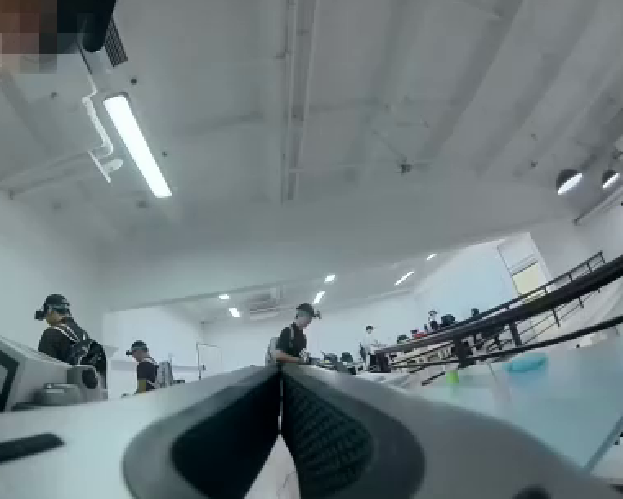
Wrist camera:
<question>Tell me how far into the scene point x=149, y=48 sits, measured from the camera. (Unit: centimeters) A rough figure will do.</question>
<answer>It's 138 cm away.</answer>
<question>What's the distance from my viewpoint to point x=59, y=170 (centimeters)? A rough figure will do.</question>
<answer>155 cm, roughly.</answer>
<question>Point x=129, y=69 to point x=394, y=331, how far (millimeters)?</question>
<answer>approx 5549 mm</answer>
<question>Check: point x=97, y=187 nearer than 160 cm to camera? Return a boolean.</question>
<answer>false</answer>
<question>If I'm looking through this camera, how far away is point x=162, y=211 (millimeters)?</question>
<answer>About 2879 mm from the camera.</answer>
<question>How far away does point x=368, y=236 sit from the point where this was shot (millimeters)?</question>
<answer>Roughly 3554 mm.</answer>
